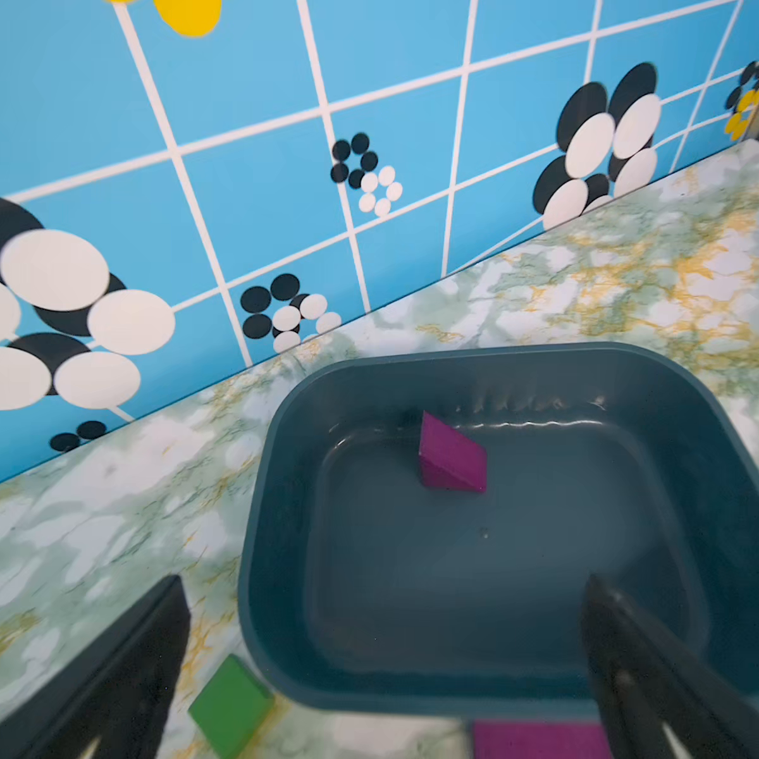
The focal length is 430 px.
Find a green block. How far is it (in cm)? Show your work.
Location: (229, 706)
Endpoints: (203, 688), (259, 729)
Apparent size = sqrt((259 - 203)^2 + (729 - 688)^2) = 69 px
Actual size ≈ 3.5 cm
Depth = focal length * actual size / apparent size = 430 * 3.5 / 69 = 21.8 cm
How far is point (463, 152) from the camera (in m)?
0.35
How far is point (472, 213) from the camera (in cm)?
39.0
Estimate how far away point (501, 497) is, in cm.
26.8
